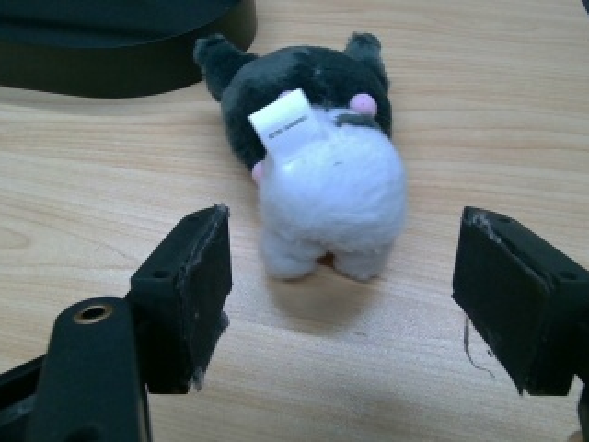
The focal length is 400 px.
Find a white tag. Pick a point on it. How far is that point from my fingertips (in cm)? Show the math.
Where the fingertips would meet: at (341, 244), depth: about 11.2 cm
White tag: at (286, 124), depth: about 11.8 cm
Ahead = object depth - fingertip depth = 11.8 - 11.2 = 0.6 cm
Right of the fingertips: about -1.6 cm
Down from the fingertips: about -3.5 cm
Distance = sqrt(ahead^2 + right^2 + down^2) = sqrt(0.6^2 + (-1.6)^2 + (-3.5)^2) = 3.9 cm
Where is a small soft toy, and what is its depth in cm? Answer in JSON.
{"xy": [332, 179], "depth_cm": 11.7}
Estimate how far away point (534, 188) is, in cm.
18.2
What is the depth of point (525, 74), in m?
0.24
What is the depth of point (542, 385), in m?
0.07
